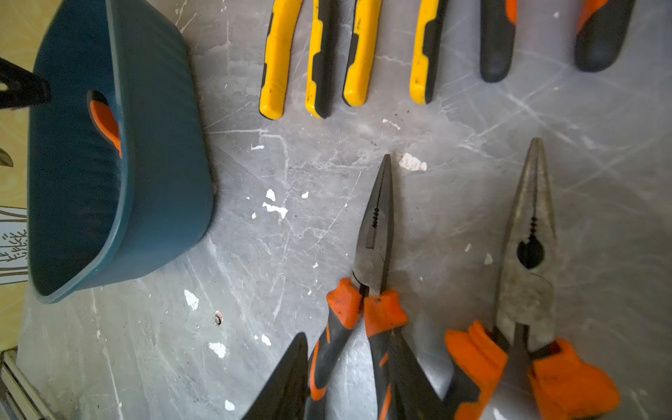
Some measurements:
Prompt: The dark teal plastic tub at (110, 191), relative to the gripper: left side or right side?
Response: Left.

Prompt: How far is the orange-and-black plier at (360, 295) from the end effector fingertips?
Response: 1.2 inches.

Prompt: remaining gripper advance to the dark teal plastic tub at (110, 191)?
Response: 6.9 inches.

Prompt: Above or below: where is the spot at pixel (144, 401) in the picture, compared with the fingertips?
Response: Below.

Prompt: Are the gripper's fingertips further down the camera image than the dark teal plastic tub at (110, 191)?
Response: Yes.

